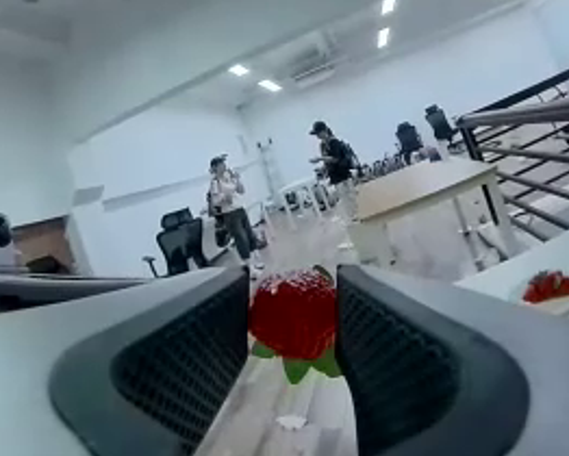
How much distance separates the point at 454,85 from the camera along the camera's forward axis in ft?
16.07

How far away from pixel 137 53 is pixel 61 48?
111.1cm

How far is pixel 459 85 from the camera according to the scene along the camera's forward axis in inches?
192.49

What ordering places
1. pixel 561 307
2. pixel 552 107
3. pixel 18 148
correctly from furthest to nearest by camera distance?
pixel 18 148
pixel 552 107
pixel 561 307

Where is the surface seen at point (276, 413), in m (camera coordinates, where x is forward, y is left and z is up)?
(1.886, 0.046, -1.059)

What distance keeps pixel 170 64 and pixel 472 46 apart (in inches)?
199.09

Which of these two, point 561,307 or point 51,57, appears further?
point 51,57

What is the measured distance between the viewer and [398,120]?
5.30 metres

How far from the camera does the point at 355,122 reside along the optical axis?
546.8cm

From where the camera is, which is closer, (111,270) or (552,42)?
(111,270)

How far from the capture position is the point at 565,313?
1.625 feet

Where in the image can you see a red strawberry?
(292, 315)

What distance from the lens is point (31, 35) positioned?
2460 mm

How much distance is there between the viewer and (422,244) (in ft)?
10.55

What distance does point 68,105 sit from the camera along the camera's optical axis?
312.1 cm

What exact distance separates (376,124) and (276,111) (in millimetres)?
1854

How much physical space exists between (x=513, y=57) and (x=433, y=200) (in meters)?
5.05

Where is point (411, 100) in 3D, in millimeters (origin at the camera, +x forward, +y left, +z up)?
(5152, -2244, 2108)
